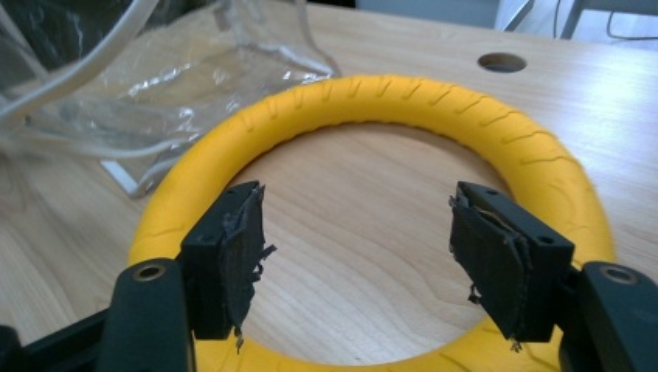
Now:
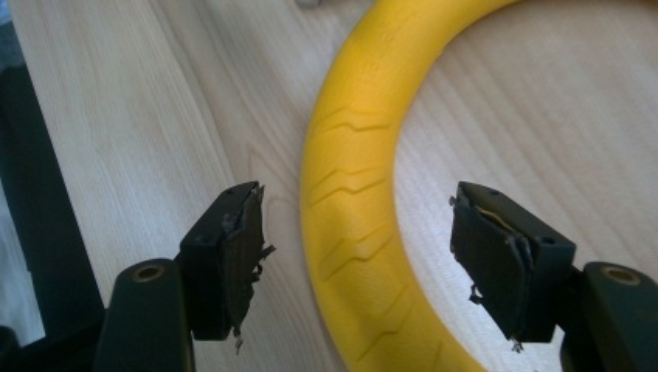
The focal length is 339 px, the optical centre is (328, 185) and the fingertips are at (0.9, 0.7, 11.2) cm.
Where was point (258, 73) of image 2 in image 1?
[103, 248]
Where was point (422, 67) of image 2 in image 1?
[211, 193]
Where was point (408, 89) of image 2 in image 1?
[201, 206]
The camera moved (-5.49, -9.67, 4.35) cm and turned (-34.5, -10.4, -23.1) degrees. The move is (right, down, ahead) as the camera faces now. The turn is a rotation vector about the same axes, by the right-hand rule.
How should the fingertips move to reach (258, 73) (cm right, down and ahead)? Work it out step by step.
Same point in image 1: (103, 248)
Lens distortion: small
Without the rotation = (103, 248) rotated by (34.5, 10.4, 23.1) degrees = (193, -47)
Disparity in y = -47 - 73 = -120 px
Pixels from centre = -47 - 185 = -232 px
Depth = (focal length * move down - pixels from centre * move ahead) / disparity = (339 * (-9.67) - (-232) * 4.35) / (-120) = (-3278.13 - (-1009.2)) / (-120) = -2268.93 / (-120) = 18.9 cm
Right of the camera = (x - centre x) * depth / focal length = (258 - 328) * 18.9 / 339 = -3.9 cm
Down from the camera = (y - centre y) * depth / focal length = (73 - 185) * 18.9 / 339 = -6.2 cm
From the fingertips = (right, down, depth) - fingertips = (-3.9, -6.2, 18.9) - (0.9, 0.7, 11.2) = (-4.8, -6.9, 7.7) cm
Is that point where the fingertips would close? no
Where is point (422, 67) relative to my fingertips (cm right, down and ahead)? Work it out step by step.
Same point in image 1: (211, 193)
Lens distortion: small
Without the rotation = (211, 193) rotated by (34.5, 10.4, 23.1) degrees = (312, -73)
Disparity in y = -73 - 67 = -140 px
Pixels from centre = -73 - 185 = -258 px
Depth = (focal length * move down - pixels from centre * move ahead) / disparity = (339 * (-9.67) - (-258) * 4.35) / (-140) = (-3278.13 - (-1122.3)) / (-140) = -2155.83 / (-140) = 15.4 cm
Right of the camera = (x - centre x) * depth / focal length = (422 - 328) * 15.4 / 339 = 4.3 cm
Down from the camera = (y - centre y) * depth / focal length = (67 - 185) * 15.4 / 339 = -5.4 cm
From the fingertips = (right, down, depth) - fingertips = (4.3, -5.4, 15.4) - (0.9, 0.7, 11.2) = (3.4, -6.1, 4.2) cm
Is that point where the fingertips would close? no
